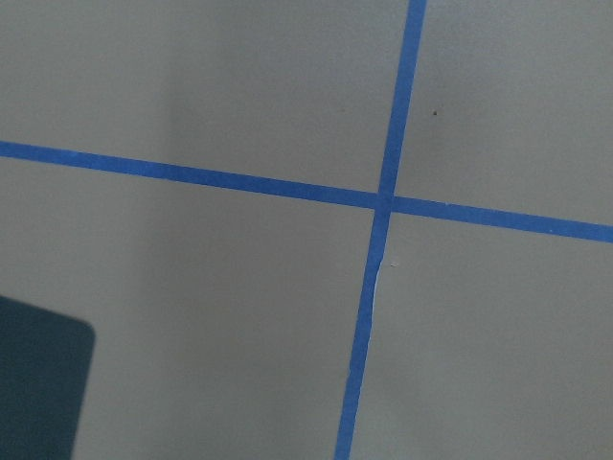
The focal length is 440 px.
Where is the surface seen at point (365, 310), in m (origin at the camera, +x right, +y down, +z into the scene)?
(0.038, 0.053, 0.283)

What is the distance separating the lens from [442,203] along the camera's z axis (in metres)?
0.272

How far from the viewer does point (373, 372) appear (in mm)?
288

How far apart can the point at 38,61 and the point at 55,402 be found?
0.230 metres

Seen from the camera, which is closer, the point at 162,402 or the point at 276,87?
the point at 276,87

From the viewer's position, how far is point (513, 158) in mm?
266

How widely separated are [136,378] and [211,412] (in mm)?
56

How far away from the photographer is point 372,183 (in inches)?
10.76

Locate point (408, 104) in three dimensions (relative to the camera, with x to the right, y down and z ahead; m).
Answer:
(0.061, -0.075, 0.266)

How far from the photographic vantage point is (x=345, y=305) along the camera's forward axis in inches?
11.17

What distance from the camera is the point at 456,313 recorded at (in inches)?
11.00

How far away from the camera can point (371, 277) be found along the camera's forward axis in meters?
0.280

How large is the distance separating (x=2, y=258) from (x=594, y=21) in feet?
1.309

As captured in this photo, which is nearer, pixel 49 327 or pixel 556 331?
pixel 556 331

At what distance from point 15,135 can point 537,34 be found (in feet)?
1.081

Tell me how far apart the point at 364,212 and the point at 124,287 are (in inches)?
6.54

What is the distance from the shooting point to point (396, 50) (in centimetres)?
26.3

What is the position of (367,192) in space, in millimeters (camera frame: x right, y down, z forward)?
(38, -23, 274)

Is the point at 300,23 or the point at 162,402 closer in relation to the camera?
the point at 300,23

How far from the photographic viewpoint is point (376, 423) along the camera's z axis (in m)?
0.292

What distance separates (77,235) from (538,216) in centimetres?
29.4
